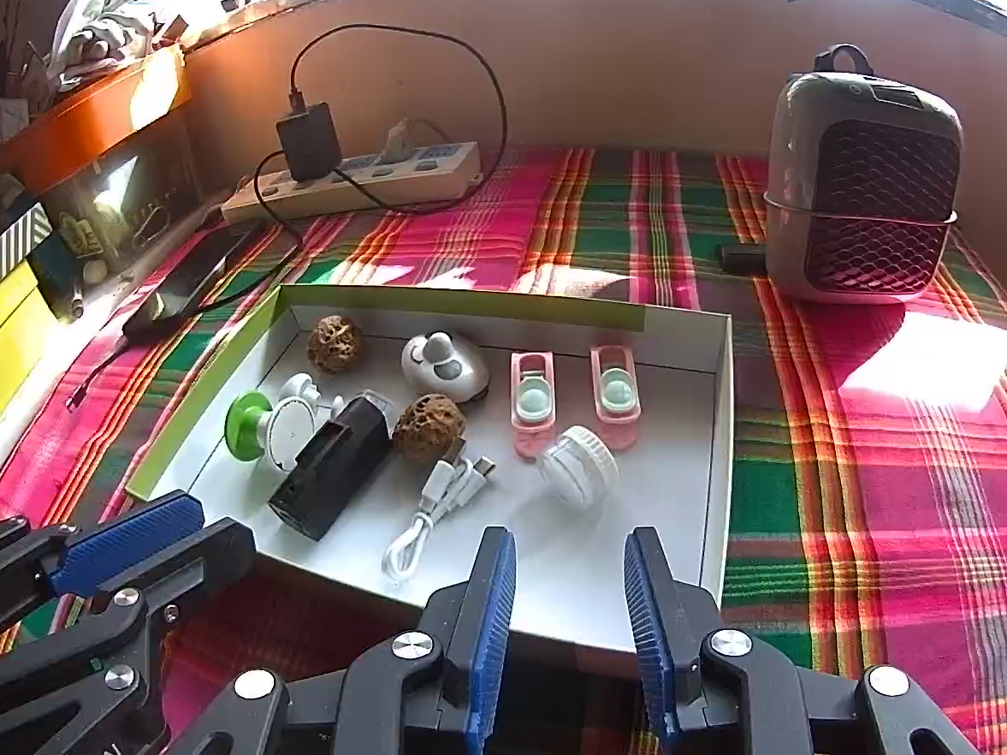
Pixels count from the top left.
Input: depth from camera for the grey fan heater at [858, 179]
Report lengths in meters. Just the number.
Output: 0.21
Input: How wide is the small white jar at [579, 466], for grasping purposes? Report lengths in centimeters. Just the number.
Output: 3
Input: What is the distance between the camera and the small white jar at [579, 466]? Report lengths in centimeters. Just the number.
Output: 19
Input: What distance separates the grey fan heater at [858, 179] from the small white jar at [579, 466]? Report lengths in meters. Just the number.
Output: 0.20
